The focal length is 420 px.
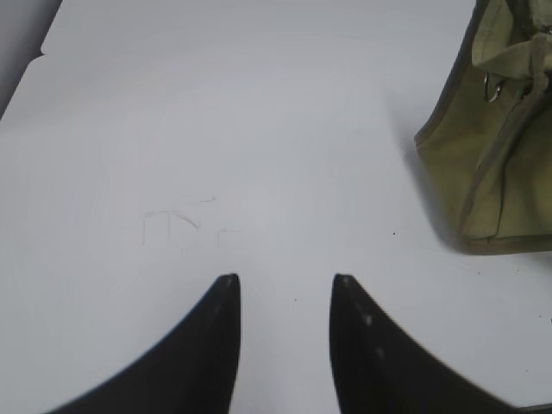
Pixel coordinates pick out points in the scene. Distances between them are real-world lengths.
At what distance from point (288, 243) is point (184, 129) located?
22.5cm

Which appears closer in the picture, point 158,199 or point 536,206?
point 536,206

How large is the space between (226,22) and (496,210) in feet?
1.811

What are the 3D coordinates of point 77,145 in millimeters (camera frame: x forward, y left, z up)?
(536, 249, 60)

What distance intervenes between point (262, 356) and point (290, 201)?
17.0 cm

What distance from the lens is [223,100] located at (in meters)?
0.589

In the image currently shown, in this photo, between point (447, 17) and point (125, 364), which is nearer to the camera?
point (125, 364)

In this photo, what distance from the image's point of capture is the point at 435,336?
357mm

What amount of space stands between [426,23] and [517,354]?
0.556 m

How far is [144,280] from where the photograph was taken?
40.3 cm

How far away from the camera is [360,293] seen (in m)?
0.103

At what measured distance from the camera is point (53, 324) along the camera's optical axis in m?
0.377

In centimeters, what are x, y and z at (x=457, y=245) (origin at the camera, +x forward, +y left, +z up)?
(41.7, -17.7, -5.1)

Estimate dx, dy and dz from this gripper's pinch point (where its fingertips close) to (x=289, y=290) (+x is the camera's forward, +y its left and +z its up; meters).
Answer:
(0.271, -0.010, -0.054)

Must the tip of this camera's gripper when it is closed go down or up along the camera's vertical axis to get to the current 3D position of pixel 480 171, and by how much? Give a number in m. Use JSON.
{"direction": "up", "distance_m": 0.053}

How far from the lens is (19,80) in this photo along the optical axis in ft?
2.148

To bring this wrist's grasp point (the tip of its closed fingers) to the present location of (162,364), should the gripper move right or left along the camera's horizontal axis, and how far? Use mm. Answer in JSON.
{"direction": "left", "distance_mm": 22}

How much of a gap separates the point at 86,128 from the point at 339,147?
0.328m

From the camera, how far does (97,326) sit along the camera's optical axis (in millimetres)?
374

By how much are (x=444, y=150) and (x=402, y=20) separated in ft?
1.229

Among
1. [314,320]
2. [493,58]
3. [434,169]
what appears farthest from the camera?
[434,169]

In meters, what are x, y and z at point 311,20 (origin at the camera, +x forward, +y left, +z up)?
(0.737, -0.062, 0.298)

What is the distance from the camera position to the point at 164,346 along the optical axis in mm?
81

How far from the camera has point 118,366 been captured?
1.146ft

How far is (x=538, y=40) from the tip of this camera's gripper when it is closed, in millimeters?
277

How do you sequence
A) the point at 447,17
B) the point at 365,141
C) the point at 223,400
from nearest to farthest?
the point at 223,400
the point at 365,141
the point at 447,17

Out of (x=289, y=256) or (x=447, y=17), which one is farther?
(x=447, y=17)
